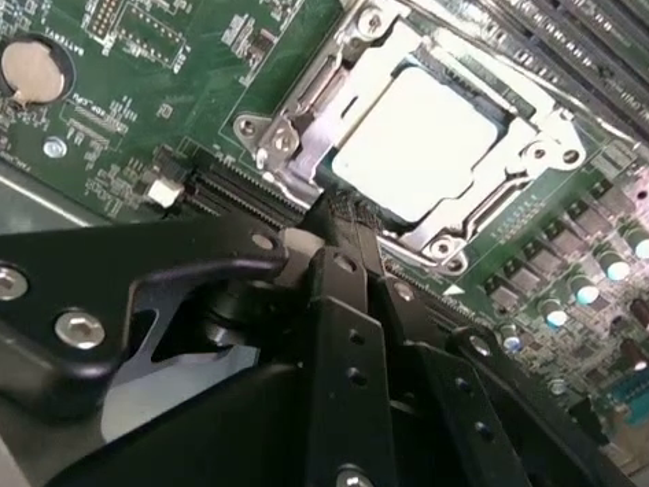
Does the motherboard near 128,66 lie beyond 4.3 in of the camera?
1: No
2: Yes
2
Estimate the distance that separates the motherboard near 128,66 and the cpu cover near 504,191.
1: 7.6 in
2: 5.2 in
2
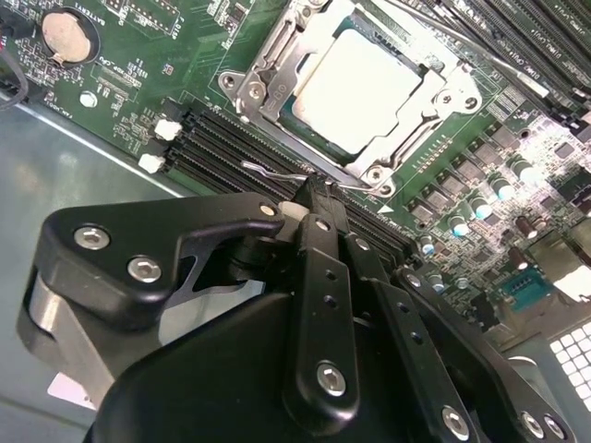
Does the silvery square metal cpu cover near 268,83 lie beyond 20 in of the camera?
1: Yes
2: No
2
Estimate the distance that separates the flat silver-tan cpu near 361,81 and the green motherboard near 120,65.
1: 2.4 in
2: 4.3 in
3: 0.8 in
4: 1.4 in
2
